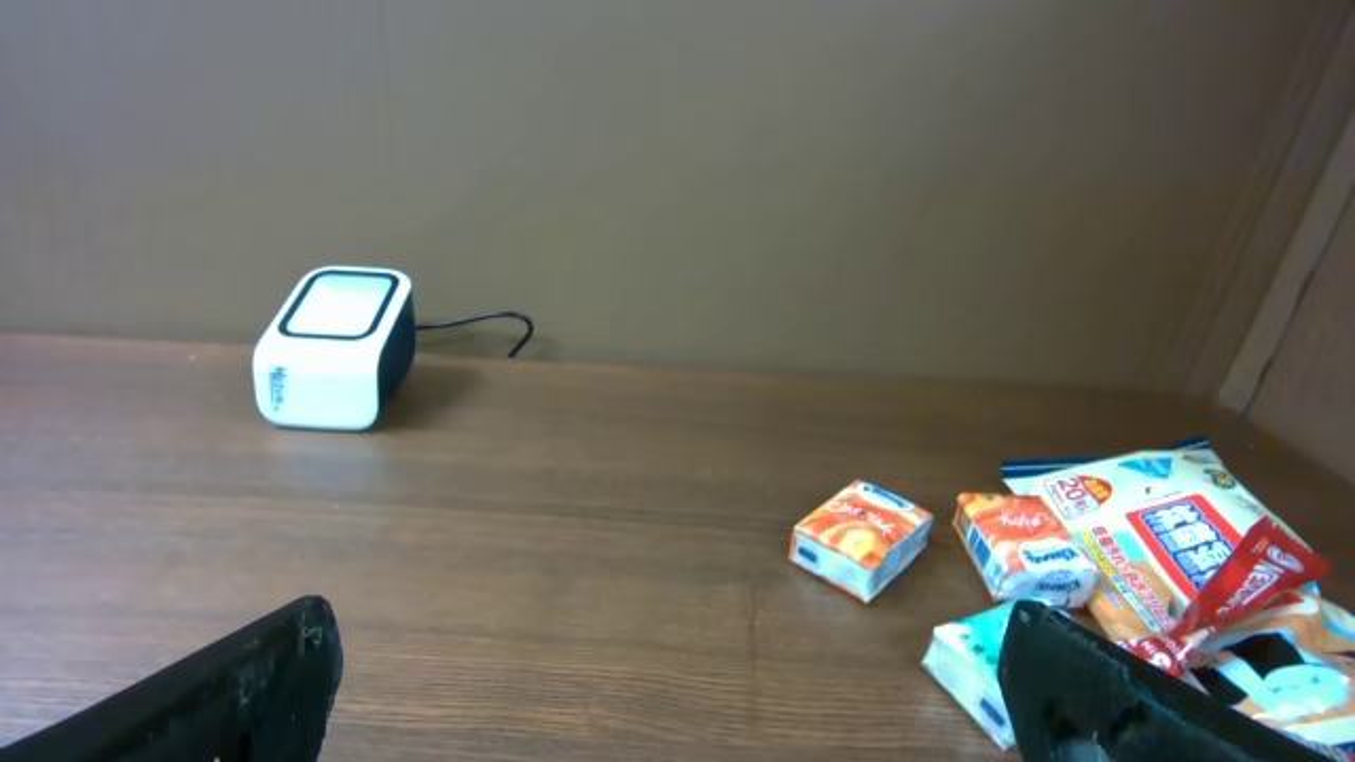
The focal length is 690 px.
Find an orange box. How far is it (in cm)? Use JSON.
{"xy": [858, 538], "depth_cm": 37.5}
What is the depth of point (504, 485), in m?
0.45
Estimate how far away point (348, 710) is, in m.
0.29
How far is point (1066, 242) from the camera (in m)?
0.60
